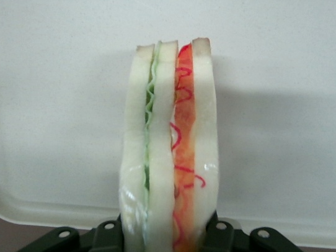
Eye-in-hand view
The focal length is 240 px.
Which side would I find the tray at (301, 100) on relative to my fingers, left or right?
Right, as far as I can tell.

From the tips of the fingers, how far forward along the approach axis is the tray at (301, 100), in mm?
Close to 52 millimeters.

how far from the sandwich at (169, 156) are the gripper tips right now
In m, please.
Looks like 0.060 meters.

